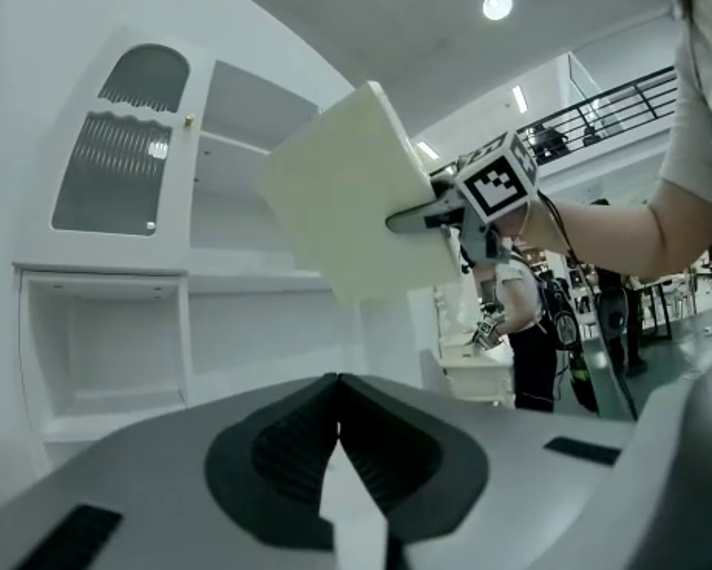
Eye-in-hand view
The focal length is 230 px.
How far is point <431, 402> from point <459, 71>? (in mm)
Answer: 6128
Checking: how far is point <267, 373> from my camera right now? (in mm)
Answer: 654
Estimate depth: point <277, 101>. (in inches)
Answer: 24.5
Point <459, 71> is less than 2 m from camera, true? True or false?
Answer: False
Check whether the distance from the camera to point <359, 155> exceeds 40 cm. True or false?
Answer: False
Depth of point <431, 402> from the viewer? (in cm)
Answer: 8.6
